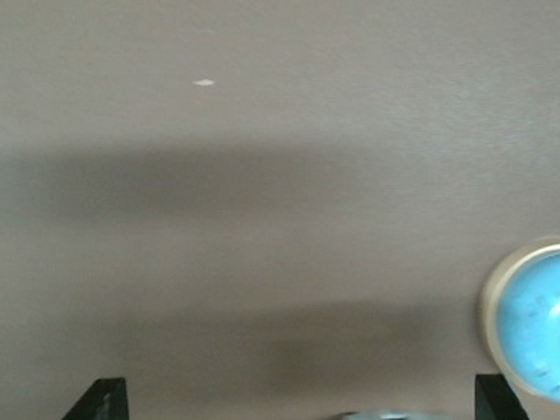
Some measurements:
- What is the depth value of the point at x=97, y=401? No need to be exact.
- 0.14 meters
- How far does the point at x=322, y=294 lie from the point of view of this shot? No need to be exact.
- 0.25 meters
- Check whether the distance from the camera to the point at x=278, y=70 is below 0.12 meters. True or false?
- false
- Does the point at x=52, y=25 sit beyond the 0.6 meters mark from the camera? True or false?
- false
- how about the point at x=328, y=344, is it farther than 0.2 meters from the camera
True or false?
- true
